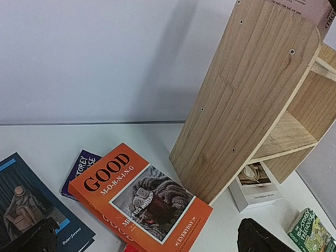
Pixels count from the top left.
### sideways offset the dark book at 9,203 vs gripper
left: 28.1 cm

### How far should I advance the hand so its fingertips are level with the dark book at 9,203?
18.4 cm

